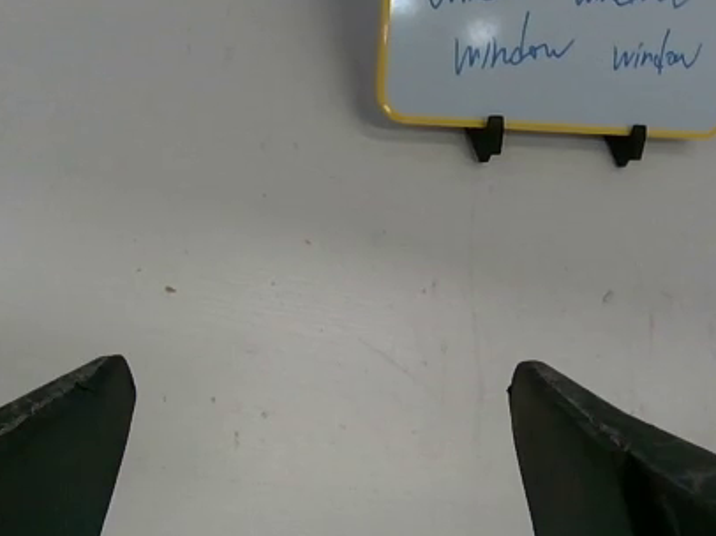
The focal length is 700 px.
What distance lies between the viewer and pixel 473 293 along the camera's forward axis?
53.9 cm

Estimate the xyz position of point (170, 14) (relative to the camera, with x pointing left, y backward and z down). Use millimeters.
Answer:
(149, -551, -200)

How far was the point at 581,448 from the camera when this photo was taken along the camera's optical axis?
0.105 meters

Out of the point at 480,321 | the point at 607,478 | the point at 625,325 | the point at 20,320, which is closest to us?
the point at 607,478

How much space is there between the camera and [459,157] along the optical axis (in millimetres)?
585

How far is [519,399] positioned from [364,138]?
0.440m

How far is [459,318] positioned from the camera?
0.526 meters

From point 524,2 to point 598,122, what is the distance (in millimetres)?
123

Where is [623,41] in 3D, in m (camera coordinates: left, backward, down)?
(-0.224, -0.594, -0.191)

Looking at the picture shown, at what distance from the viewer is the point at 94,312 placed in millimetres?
443

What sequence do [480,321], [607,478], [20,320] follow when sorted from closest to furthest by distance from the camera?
[607,478], [20,320], [480,321]

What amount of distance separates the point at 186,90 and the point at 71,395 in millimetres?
446

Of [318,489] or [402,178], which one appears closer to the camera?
[318,489]

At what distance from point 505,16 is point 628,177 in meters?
0.194

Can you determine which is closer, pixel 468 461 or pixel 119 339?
pixel 119 339

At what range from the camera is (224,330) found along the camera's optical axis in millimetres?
466

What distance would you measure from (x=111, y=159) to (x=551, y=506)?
17.27 inches

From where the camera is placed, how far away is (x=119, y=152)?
492 mm

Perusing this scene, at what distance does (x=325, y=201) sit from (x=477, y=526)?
257 millimetres

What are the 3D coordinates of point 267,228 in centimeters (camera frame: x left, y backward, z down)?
(6.6, -50.5, -2.8)

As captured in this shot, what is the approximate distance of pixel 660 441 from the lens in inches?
3.84

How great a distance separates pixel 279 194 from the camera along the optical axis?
0.519 metres
